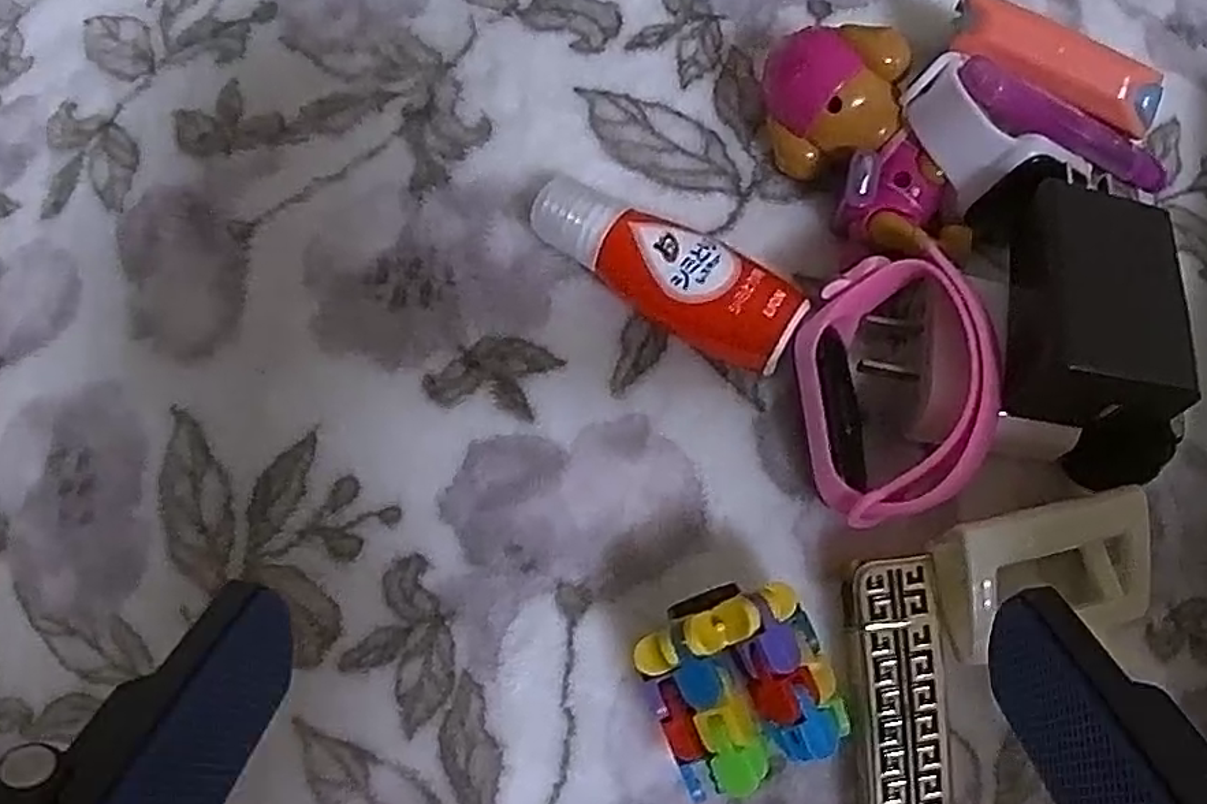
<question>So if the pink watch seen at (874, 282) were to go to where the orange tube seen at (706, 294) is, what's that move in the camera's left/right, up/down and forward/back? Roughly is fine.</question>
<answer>4 centimeters to the left; 0 centimeters down; 0 centimeters forward</answer>
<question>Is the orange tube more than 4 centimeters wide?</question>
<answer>no</answer>
